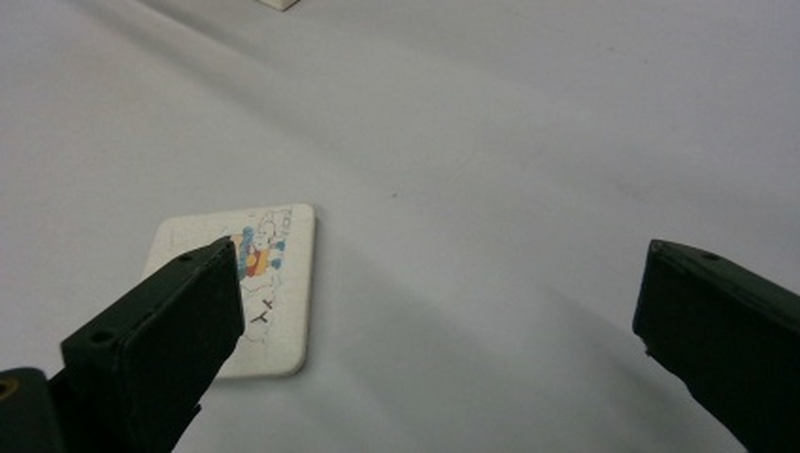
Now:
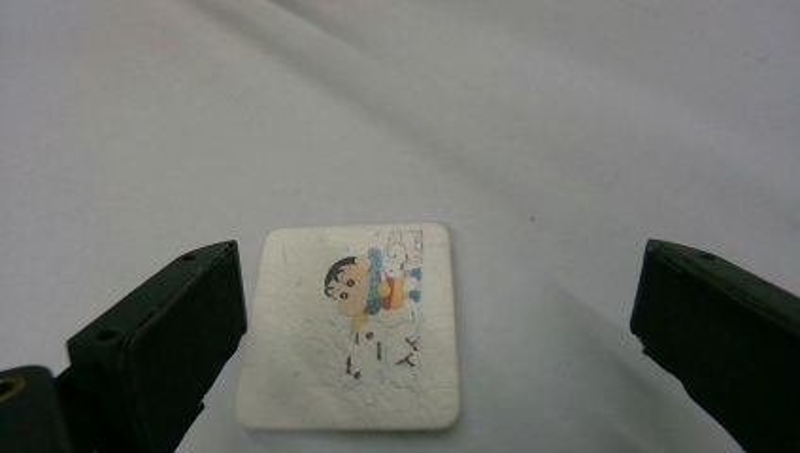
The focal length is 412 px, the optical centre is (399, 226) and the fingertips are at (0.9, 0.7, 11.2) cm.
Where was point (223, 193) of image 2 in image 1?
[132, 192]
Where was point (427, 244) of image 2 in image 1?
[293, 220]
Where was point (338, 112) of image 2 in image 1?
[239, 118]
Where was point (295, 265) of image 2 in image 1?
[179, 245]
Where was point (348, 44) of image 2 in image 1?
[256, 61]
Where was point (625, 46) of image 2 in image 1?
[494, 44]
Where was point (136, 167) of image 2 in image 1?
[60, 177]
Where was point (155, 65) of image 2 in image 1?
[88, 89]
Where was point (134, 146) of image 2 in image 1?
[61, 159]
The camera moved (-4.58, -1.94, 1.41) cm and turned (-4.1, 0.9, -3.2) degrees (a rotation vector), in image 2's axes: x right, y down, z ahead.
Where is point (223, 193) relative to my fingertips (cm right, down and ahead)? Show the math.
Match in image 1: (132, 192)
Lens distortion: small
With the camera's turn undone = (132, 192) rotated by (4.1, -0.9, 3.2) degrees = (123, 146)
Shift in x = 123 - 223 = -100 px
Pixels from centre = 123 - 399 = -276 px
Depth = (focal length * move right - pixels from centre * move ahead) / shift = (412 * (-4.58) - (-276) * 1.41) / (-100) = (-1886.96 - (-389.16)) / (-100) = -1497.8 / (-100) = 15.0 cm
Right of the camera = (x - centre x) * depth / focal length = (223 - 399) * 15.0 / 412 = -6.4 cm
Down from the camera = (y - centre y) * depth / focal length = (193 - 226) * 15.0 / 412 = -1.2 cm
Offset = (right, down, depth) - fingertips = (-6.4, -1.2, 15.0) - (0.9, 0.7, 11.2) = (-7.3, -1.9, 3.8) cm
Would closing now pinch that exact spot? no
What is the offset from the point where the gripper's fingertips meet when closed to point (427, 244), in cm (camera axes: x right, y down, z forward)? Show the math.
Match in image 1: (293, 220)
Lens distortion: small
With the camera's turn undone = (293, 220) rotated by (4.1, -0.9, 3.2) degrees = (287, 184)
Shift in x = 287 - 427 = -140 px
Pixels from centre = 287 - 399 = -112 px
Depth = (focal length * move right - pixels from centre * move ahead) / shift = (412 * (-4.58) - (-112) * 1.41) / (-140) = (-1886.96 - (-157.92)) / (-140) = -1729.04 / (-140) = 12.4 cm
Right of the camera = (x - centre x) * depth / focal length = (427 - 399) * 12.4 / 412 = 0.8 cm
Down from the camera = (y - centre y) * depth / focal length = (244 - 226) * 12.4 / 412 = 0.5 cm
Offset = (right, down, depth) - fingertips = (0.8, 0.5, 12.4) - (0.9, 0.7, 11.2) = (-0.1, -0.2, 1.2) cm
Would closing now pinch that exact spot? maybe
